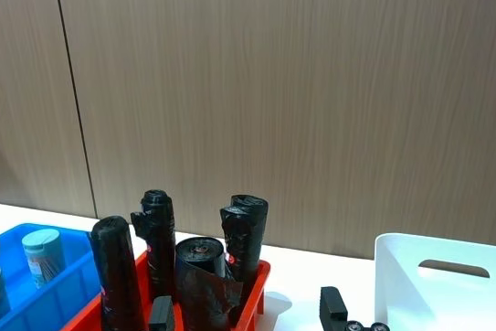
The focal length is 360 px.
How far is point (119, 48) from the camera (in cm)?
61.3
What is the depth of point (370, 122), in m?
0.532
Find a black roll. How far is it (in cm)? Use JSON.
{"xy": [110, 244], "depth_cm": 36.2}
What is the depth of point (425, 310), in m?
0.468
